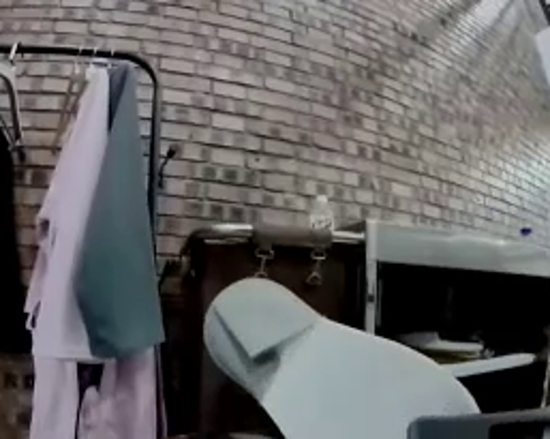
Which one is more in the foreground, the slipper located at (339, 380) or the spot at pixel (501, 352)? Answer in a sentence. In the comparison between the slipper located at (339, 380) and the spot at pixel (501, 352), the closer to the camera is the slipper located at (339, 380).
Which one is more in the foreground, the spot at pixel (345, 382) or the spot at pixel (384, 11)? Answer in a sentence. In the comparison between the spot at pixel (345, 382) and the spot at pixel (384, 11), the closer to the camera is the spot at pixel (345, 382).
Which one is more in the foreground, the spot at pixel (230, 161) or the spot at pixel (362, 183)? Answer in a sentence. In the comparison between the spot at pixel (230, 161) and the spot at pixel (362, 183), the closer to the camera is the spot at pixel (230, 161).
Camera distance of the spot at pixel (279, 133) in mm? Answer in a sentence. Looking through the camera, the spot at pixel (279, 133) is about 1137 mm away.
